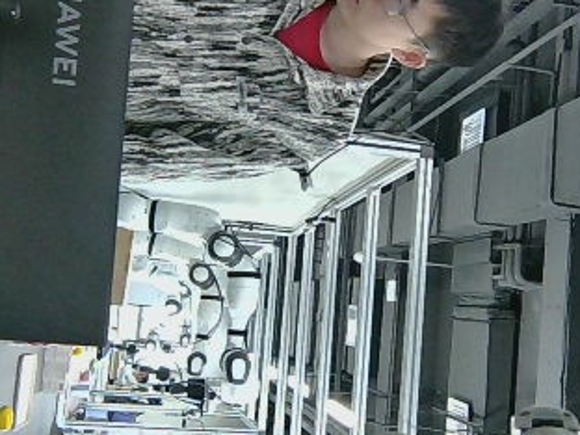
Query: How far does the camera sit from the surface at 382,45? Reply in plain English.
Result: The surface at 382,45 lies at roughly 1.40 metres from the camera.
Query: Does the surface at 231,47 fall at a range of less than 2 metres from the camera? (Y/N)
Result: Y
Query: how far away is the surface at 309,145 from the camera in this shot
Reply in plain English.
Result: In this image, the depth of the surface at 309,145 is roughly 1.59 metres.
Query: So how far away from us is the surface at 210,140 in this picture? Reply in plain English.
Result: By my estimate, the surface at 210,140 is 1.55 metres from the camera.
